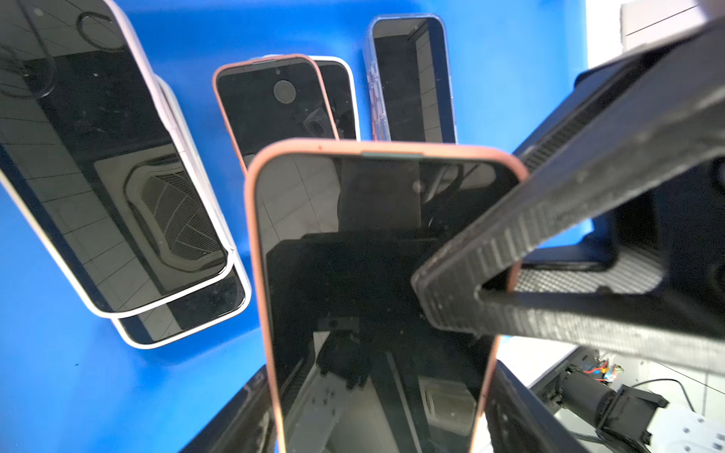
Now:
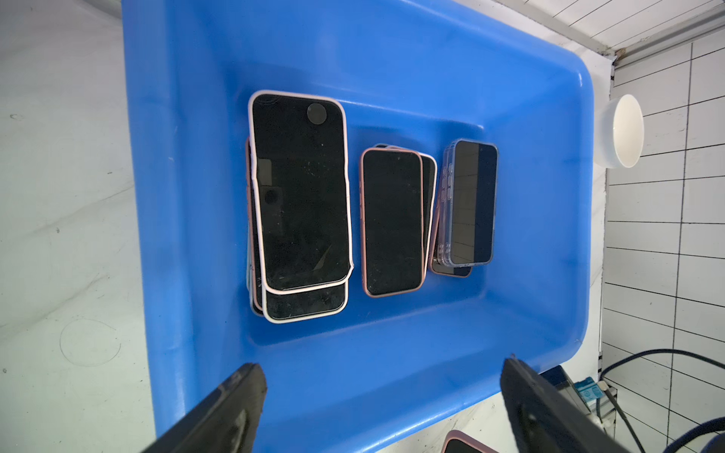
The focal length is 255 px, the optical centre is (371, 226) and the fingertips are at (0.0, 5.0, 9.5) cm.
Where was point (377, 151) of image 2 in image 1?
[237, 72]
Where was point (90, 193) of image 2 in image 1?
out of view
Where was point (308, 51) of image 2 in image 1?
out of view
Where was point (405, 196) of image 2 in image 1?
[306, 128]
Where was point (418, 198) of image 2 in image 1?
[328, 126]
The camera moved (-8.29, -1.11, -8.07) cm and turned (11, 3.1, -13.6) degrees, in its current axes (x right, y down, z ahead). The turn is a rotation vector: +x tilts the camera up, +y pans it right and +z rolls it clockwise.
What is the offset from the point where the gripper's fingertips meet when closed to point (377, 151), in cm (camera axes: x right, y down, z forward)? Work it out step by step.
Match in image 1: (237, 72)
Lens distortion: small
Without the rotation = (237, 72) rotated by (-11, -3.1, 13.6) degrees = (265, 104)
Parallax in x = 265 - 377 = -112 px
Pixels from centre = 265 - 371 = -106 px
Depth = (focal length * move right - pixels from centre * move ahead) / parallax = (255 * (-8.29) - (-106) * (-8.07)) / (-112) = (-2113.95 - 855.42) / (-112) = -2969.37 / (-112) = 26.5 cm
Right of the camera: about 0.6 cm
Down from the camera: about -7.3 cm
From the fingertips = (right, down, depth) - fingertips = (0.6, -7.3, 26.5) - (0.0, 5.0, 9.5) = (0.6, -12.3, 17.0) cm
Between the fingers? no
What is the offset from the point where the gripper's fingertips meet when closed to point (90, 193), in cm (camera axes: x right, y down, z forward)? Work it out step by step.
Match in image 1: out of view, so can't triangulate
Depth by eye: about 19.5 cm
Right of the camera: about -21.6 cm
Down from the camera: about -2.4 cm
From the fingertips = (right, down, depth) - fingertips = (-21.6, -2.4, 19.5) - (0.0, 5.0, 9.5) = (-21.6, -7.4, 10.0) cm
Between the fingers? no
